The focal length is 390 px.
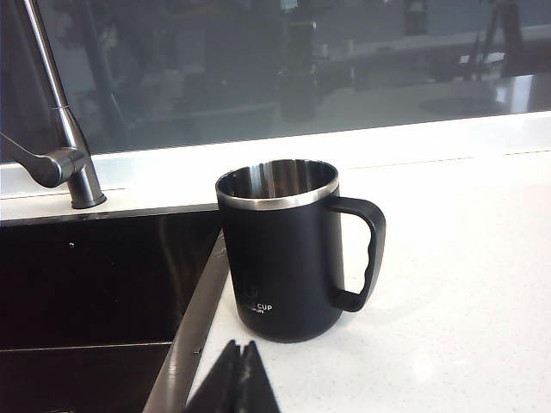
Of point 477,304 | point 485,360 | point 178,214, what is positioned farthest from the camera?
point 178,214

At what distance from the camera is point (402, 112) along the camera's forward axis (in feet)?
1.94

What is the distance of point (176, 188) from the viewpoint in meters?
0.61

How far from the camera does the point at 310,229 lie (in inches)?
9.44

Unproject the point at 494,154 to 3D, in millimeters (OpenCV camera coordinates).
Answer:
(323, -77, 594)

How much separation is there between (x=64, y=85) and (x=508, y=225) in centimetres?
63.2

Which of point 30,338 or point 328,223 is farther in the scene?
point 30,338

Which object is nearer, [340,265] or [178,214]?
[340,265]

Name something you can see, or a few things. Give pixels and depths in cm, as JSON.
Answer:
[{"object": "mug", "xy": [280, 259], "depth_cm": 24.3}, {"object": "sink", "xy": [202, 311], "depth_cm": 31.4}, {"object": "faucet", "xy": [60, 129], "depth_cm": 54.3}]

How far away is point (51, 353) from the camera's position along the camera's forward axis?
565 mm

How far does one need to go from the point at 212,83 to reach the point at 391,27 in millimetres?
269

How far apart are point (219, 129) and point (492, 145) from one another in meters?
0.41

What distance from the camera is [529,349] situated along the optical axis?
0.810 feet

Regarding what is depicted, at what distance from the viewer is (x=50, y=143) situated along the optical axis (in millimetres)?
631

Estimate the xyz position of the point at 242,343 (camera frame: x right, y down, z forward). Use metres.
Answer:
(-0.027, 0.098, 0.277)

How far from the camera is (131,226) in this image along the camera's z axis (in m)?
0.51

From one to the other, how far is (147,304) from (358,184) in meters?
0.34

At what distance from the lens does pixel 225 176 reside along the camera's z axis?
27.4cm
